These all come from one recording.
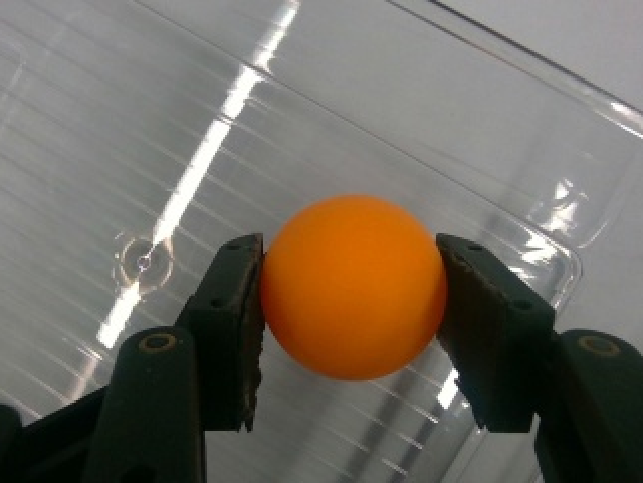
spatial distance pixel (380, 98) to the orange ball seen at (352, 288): 101 mm.
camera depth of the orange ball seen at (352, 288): 74 mm.
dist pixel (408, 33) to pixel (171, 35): 85 mm.
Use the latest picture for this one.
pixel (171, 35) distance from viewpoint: 156 mm.
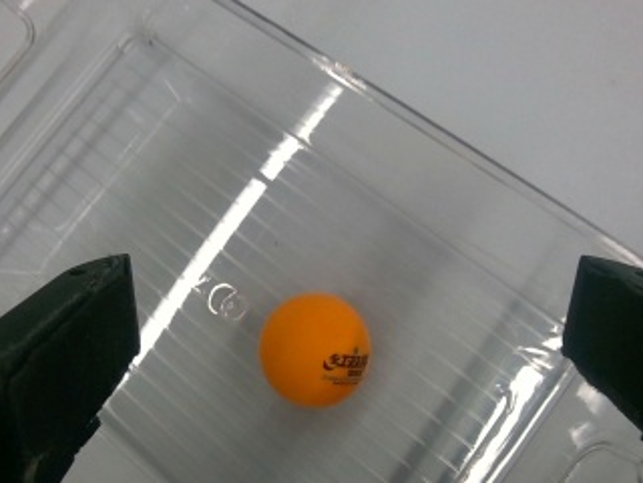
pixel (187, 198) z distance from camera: 203 mm.
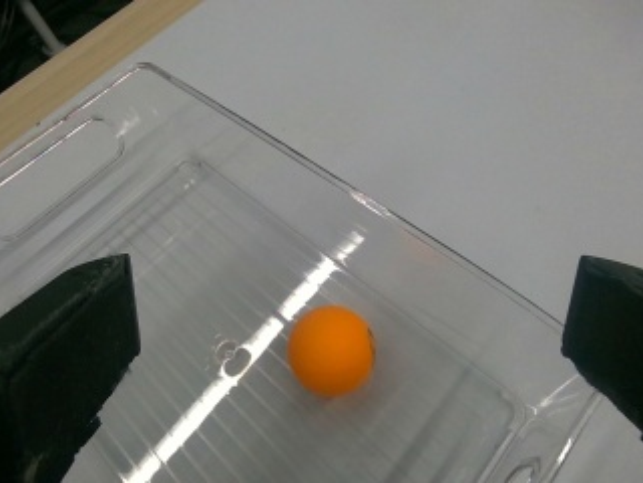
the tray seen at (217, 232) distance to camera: 272 mm.
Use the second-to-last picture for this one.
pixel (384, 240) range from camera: 193 mm.
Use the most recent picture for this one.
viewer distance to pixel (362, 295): 244 mm.
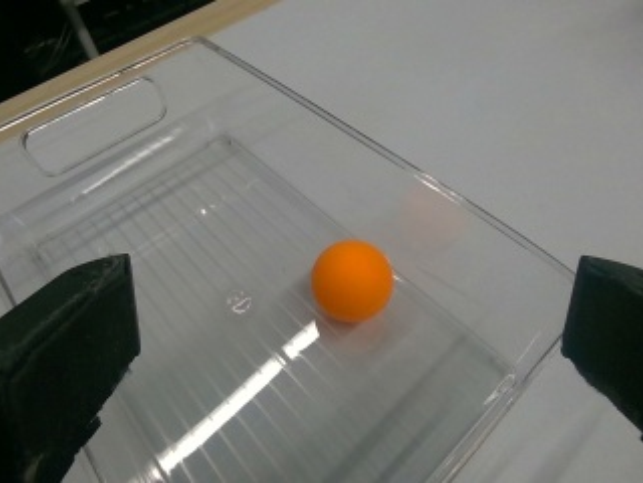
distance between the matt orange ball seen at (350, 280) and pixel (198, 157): 175 mm.
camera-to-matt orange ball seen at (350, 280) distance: 203 mm.
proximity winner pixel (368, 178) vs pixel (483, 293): Pixel (483, 293).
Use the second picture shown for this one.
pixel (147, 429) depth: 188 mm.
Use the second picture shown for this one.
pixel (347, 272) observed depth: 192 mm.
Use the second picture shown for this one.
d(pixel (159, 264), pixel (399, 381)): 118 mm.
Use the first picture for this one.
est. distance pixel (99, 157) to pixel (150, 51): 43 mm.
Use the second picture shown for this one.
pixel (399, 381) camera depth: 184 mm.
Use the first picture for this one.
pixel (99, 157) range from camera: 157 mm.
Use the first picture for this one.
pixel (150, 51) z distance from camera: 156 mm.
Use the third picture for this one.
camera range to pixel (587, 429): 204 mm.
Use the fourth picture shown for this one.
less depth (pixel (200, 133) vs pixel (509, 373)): Pixel (509, 373).
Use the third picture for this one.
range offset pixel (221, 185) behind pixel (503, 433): 84 mm.
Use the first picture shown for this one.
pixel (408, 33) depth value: 154 mm.
